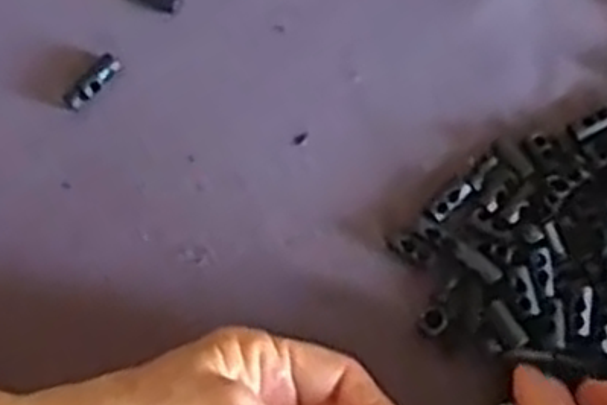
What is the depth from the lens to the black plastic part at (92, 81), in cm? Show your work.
Opposite edges: (115, 57), (67, 108)
Real size across the view ≈ 2.7 cm
Size in the image = sqrt((115 - 67)^2 + (108 - 57)^2) = 70 px
Focal length ≈ 1040 px
Distance = focal length * real size / size in the image = 1040 * 2.7 / 70 = 40.1 cm
